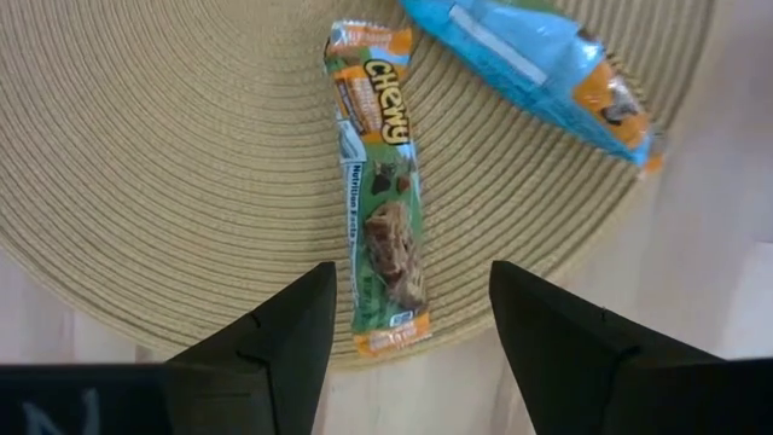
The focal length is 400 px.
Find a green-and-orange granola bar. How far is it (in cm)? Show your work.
Pixel: (381, 199)
Edge pixels: (345, 188), (420, 183)
Size in the image = √((420 - 345)² + (188 - 183)²) = 75 px
Physical size ≈ 3.0 cm
Distance = focal length × physical size / size in the image = 400 × 3.0 / 75 = 16.0 cm
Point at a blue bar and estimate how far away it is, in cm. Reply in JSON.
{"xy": [532, 73], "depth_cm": 14.1}
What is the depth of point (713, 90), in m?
0.161
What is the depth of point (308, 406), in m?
0.081
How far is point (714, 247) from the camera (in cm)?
17.0
